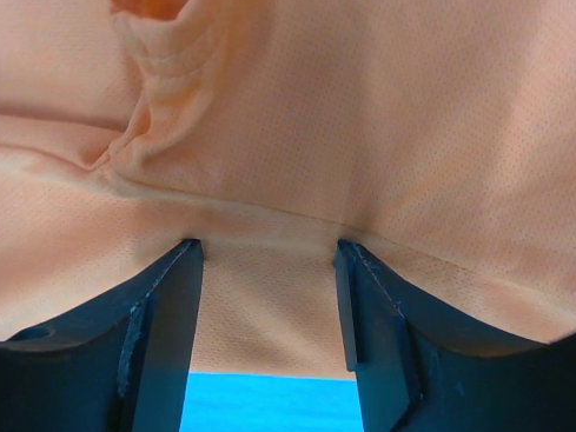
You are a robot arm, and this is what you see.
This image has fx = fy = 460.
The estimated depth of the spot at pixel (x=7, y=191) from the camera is 5.6 in.
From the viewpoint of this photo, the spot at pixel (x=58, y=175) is 5.4 in away.
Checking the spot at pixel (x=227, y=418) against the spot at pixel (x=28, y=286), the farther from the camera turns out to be the spot at pixel (x=227, y=418).
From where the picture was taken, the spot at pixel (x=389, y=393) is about 3.6 in away.
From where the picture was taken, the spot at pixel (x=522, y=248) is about 5.5 in away.
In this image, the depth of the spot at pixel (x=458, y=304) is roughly 6.0 in.
